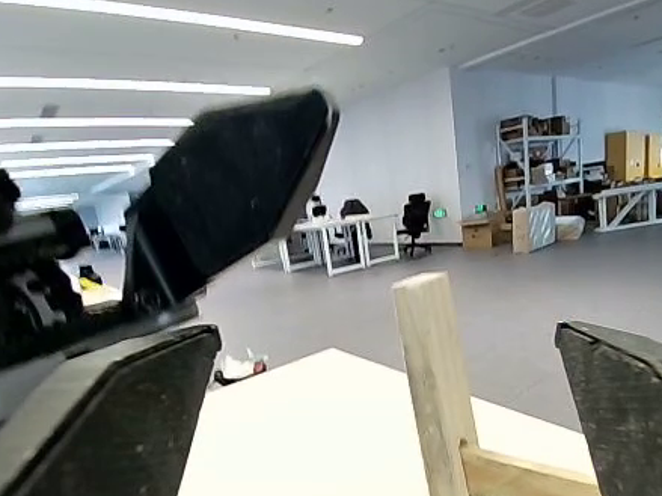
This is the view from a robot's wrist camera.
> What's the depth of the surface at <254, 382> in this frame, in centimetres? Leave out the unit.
76
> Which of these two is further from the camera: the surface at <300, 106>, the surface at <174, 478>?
surface at <300, 106>
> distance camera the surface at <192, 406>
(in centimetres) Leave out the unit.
9
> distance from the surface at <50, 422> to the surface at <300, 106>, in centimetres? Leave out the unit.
9
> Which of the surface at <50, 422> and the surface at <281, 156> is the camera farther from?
surface at <281, 156>
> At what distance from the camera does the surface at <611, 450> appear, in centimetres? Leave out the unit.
7
